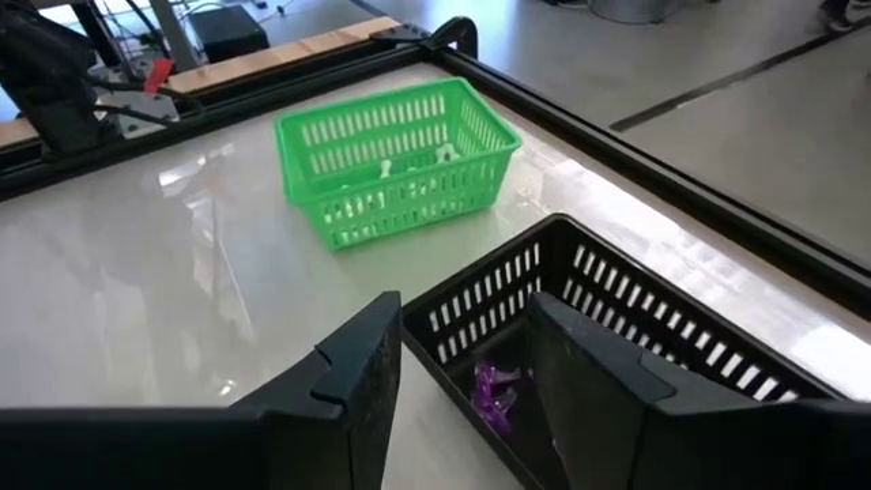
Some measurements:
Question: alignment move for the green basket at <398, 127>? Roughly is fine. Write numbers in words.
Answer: Forty millimetres left, sixteen millimetres up.

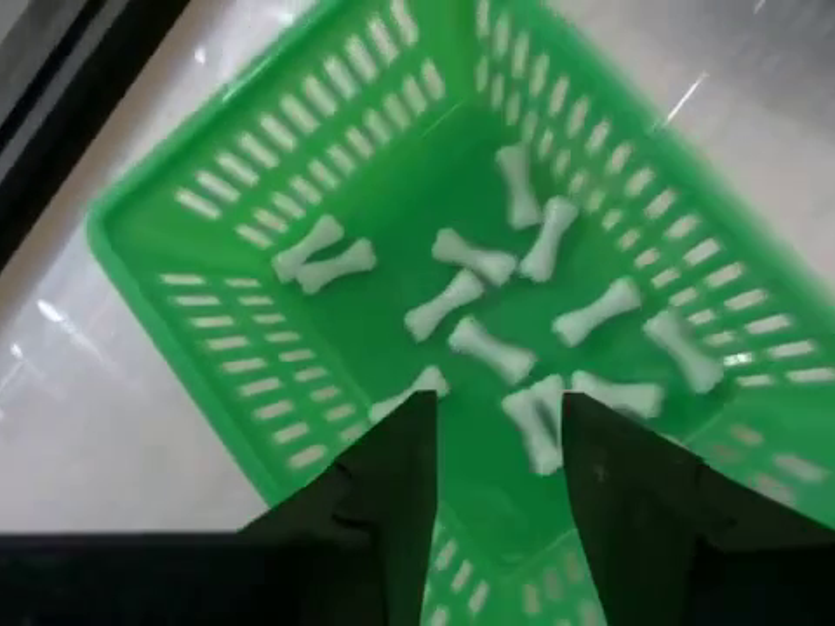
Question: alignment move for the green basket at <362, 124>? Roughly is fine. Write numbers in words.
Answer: Thirty-five millimetres left, fifty-three millimetres up.

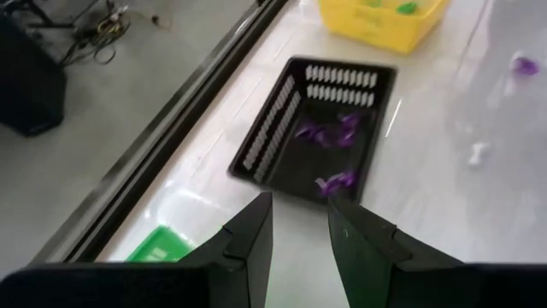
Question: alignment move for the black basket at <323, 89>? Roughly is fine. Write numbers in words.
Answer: Forty-two millimetres right, twenty millimetres up.

